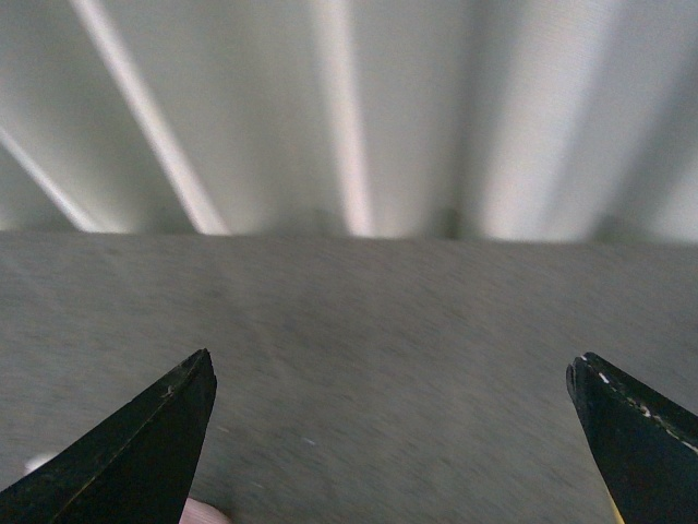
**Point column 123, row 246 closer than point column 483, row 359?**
No

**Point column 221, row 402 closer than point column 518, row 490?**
No

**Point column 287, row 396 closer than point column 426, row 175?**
Yes

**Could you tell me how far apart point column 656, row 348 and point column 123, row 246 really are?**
It comes to 0.505m.

